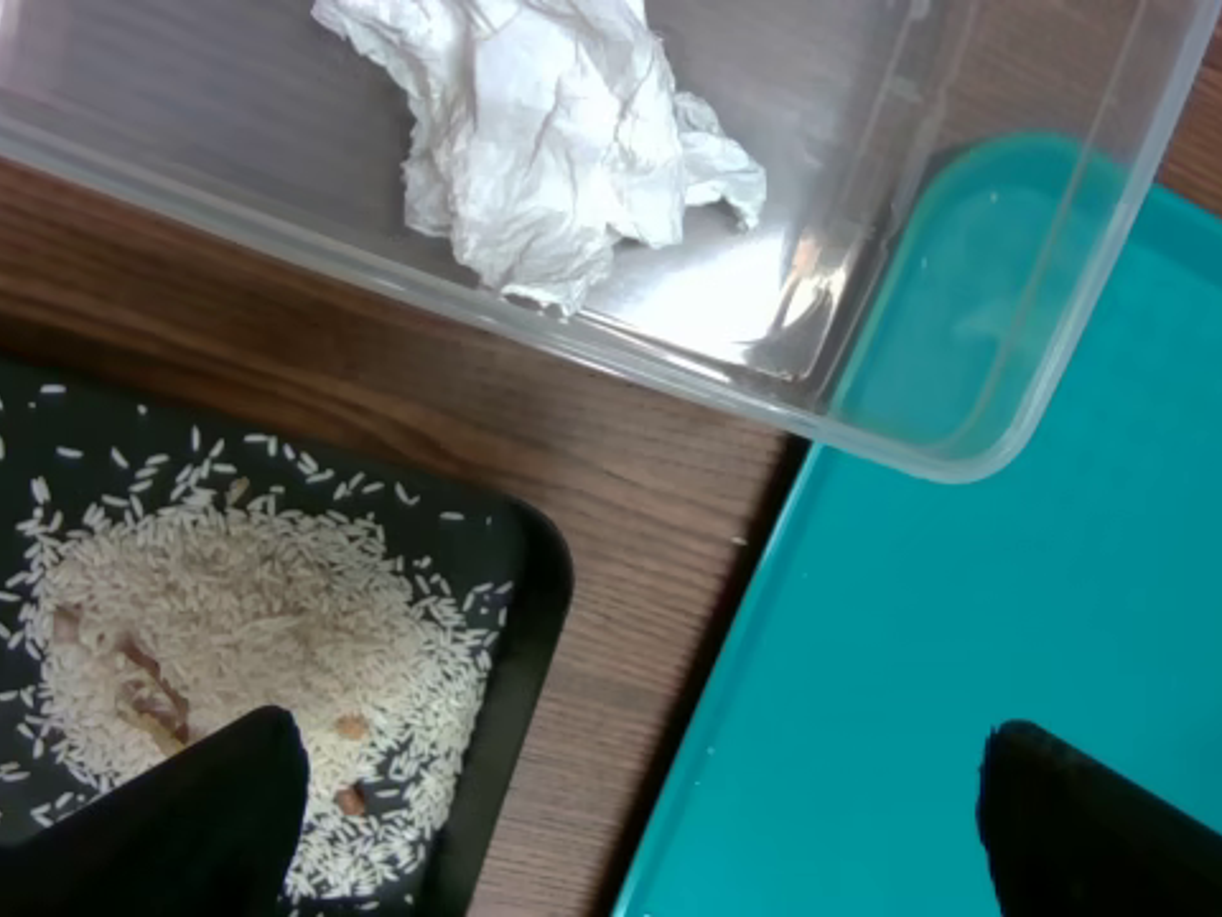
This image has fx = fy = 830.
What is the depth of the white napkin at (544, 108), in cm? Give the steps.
Actual size ~ 7.4 cm
Edge pixels: (406, 174), (662, 53)
Size in pixels = sqrt((662 - 406)**2 + (174 - 53)**2) = 283 px
Distance = focal length * actual size / size in pixels = 830 * 7.4 / 283 = 21.7 cm
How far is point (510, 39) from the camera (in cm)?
20.4
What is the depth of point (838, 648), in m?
0.30
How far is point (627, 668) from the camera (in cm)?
28.5
